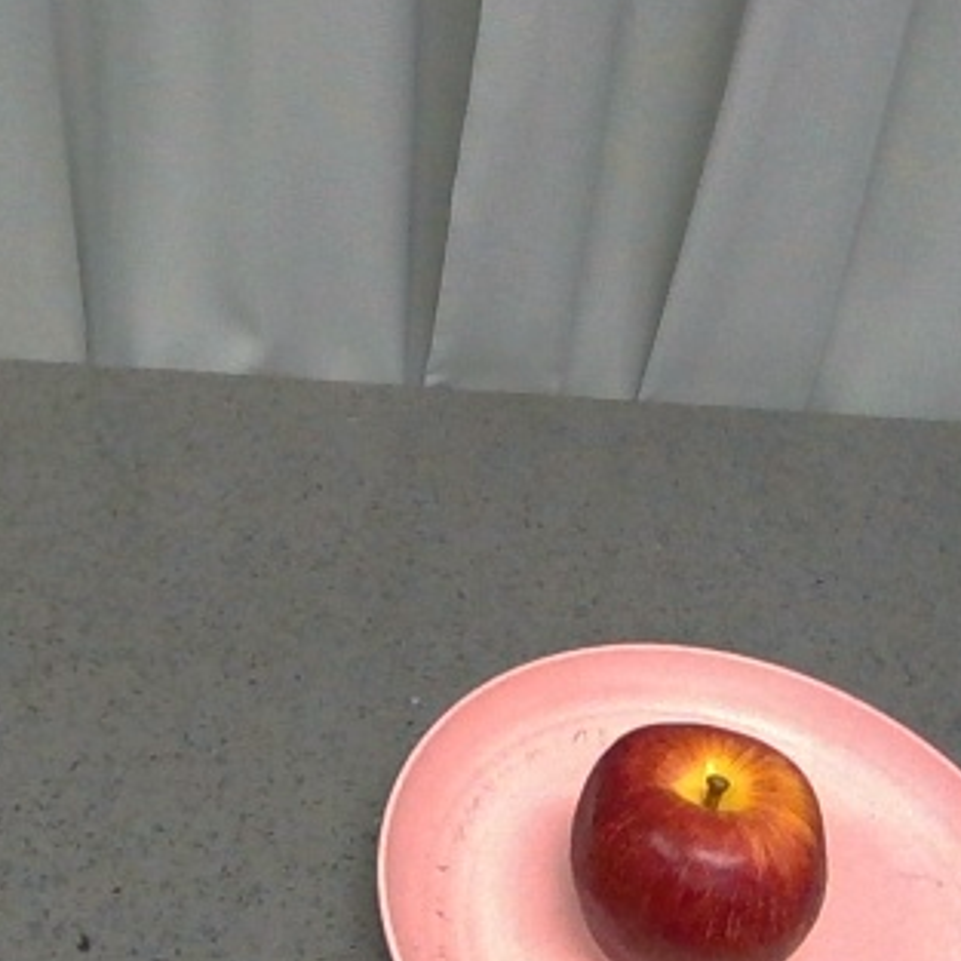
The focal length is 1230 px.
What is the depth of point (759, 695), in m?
0.489
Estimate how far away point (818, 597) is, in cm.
58.3
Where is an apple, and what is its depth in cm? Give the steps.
Position in the image: (695, 830)
Endpoints: (572, 861), (824, 861)
Size in pixels = 824 - 572 = 252 px
Actual size ≈ 7.4 cm
Distance from the camera = focal length × actual size / size in pixels = 1230 × 7.4 / 252 = 36.1 cm
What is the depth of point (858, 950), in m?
0.407
